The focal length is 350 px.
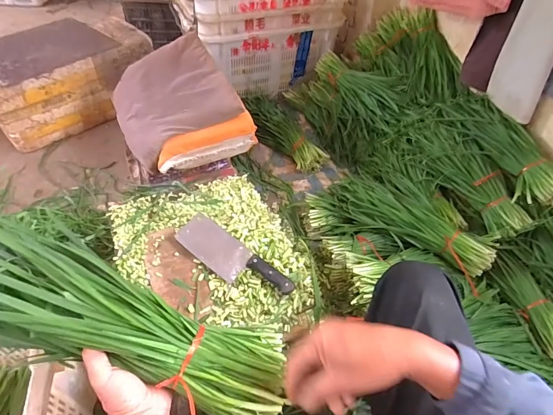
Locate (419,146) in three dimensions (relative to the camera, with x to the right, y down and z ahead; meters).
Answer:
(0.462, -0.198, 1.119)

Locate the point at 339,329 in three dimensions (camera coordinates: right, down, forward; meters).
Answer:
(0.065, 0.125, 0.355)

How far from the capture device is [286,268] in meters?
0.747

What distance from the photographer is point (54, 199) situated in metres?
1.205

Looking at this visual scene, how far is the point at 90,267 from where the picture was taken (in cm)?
44.1

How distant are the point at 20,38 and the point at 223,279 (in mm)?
1388

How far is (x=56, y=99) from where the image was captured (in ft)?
4.371

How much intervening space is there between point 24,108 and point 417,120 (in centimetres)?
141.0

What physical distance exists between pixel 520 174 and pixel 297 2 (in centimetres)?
97.3

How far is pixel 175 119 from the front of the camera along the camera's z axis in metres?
1.022

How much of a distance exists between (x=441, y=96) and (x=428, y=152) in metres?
0.268

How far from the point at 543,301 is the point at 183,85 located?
1192 millimetres

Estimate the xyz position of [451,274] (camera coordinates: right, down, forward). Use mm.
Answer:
(485, 186, 960)

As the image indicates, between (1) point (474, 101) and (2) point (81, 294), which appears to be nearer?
(2) point (81, 294)

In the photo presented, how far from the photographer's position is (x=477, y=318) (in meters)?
0.863

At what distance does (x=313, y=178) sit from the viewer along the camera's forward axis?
1.333 metres

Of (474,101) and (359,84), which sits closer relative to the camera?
(474,101)

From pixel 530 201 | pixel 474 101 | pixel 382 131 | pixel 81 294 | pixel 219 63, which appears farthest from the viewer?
pixel 219 63

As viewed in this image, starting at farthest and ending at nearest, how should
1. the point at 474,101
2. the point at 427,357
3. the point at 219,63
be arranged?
the point at 219,63 > the point at 474,101 > the point at 427,357

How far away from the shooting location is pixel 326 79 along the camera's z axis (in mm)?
1410

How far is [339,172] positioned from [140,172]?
76.0 cm

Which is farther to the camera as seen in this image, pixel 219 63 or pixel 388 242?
pixel 219 63

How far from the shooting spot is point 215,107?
1.053 meters
